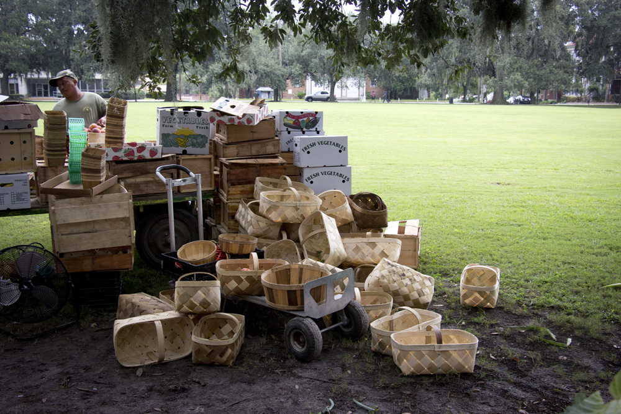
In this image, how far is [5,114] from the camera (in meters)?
5.28

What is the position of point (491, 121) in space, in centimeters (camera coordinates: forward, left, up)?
(3300, -1109, 521)

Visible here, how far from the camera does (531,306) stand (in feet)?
17.7

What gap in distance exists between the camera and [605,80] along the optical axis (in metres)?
63.4

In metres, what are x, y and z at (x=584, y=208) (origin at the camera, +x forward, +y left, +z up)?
(10.04, -5.10, -0.03)

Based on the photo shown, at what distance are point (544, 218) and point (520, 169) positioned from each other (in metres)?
6.31

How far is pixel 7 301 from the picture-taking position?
460 centimetres

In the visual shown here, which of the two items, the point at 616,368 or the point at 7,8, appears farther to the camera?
the point at 7,8

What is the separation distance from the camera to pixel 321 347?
14.1 feet

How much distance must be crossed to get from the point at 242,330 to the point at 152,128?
20.9m

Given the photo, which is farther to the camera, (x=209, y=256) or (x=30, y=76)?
(x=30, y=76)

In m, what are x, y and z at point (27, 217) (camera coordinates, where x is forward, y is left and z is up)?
(9.84, 5.18, -0.19)

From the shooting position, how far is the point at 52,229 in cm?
489

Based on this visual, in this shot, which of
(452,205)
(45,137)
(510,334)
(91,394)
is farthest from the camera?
(452,205)

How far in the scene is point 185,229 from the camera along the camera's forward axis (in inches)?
253

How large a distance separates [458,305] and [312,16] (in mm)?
4524

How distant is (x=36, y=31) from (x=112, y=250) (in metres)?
62.6

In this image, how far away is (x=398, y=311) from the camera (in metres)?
4.52

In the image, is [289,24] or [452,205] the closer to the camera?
[289,24]

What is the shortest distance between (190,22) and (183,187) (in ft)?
8.15

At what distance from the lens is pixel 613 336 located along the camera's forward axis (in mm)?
4688

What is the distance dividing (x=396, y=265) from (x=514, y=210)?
5822 millimetres

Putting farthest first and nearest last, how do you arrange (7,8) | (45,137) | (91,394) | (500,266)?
1. (7,8)
2. (500,266)
3. (45,137)
4. (91,394)
